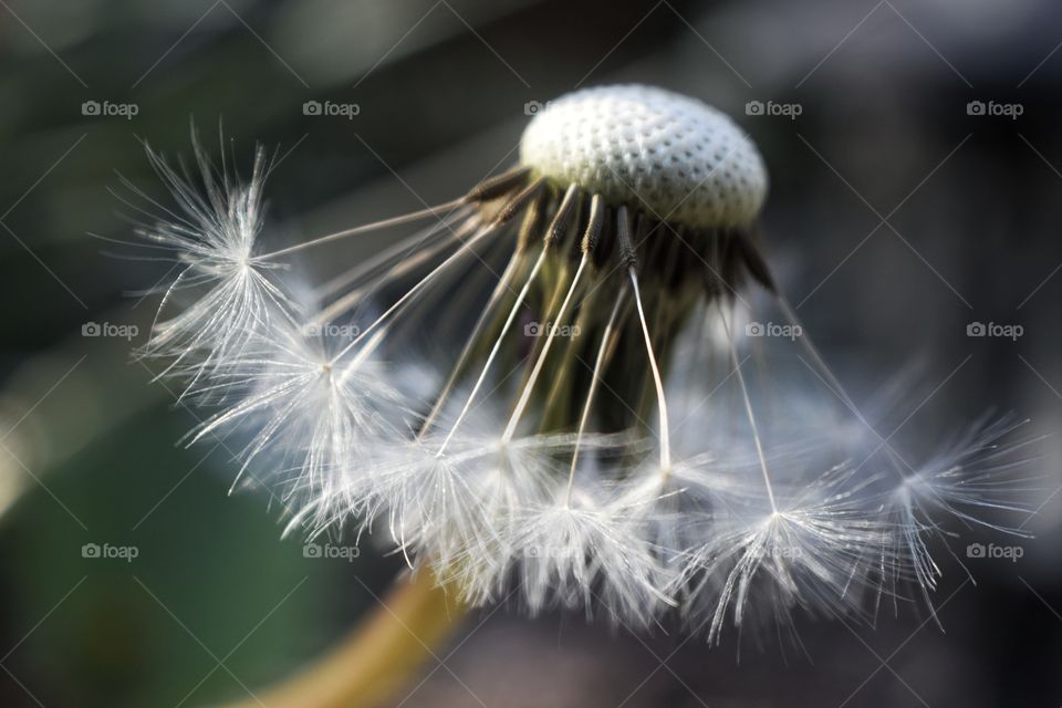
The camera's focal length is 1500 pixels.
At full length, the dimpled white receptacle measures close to 0.010 m.
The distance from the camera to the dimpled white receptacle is 0.063 m.
